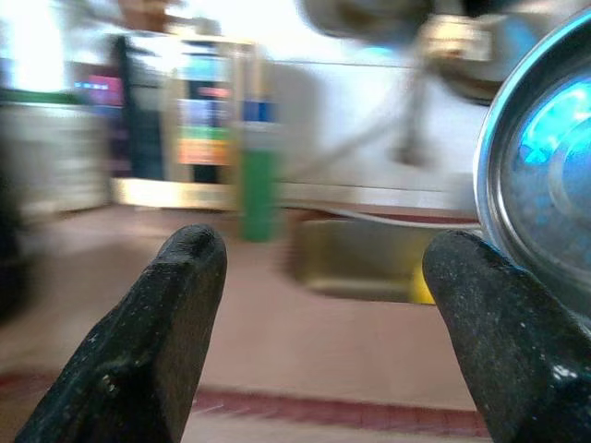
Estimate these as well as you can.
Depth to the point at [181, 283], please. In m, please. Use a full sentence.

The z-distance from the camera to the point at [181, 283] is 0.070 m.

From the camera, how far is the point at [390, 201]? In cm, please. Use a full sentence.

The camera is separated from the point at [390, 201] by 77.9 cm.

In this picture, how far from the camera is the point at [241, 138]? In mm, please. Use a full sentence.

The camera sees the point at [241, 138] at a depth of 506 mm.

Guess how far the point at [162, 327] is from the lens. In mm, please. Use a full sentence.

The estimated depth of the point at [162, 327] from the camera is 61 mm.

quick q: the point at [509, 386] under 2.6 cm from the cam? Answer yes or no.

no

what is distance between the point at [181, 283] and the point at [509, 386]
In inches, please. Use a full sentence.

Going straight from the point at [181, 283] to the point at [509, 386] covers 2.4 in.

